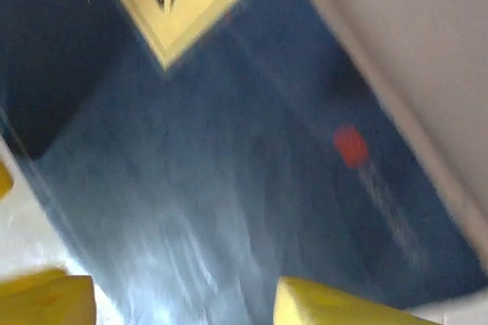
jaw tips to the book seen at [183, 107] forward along the gripper's axis (meters):
0.041
Camera frame vertical offset sign from the gripper axis for the book seen at [183, 107]:
up
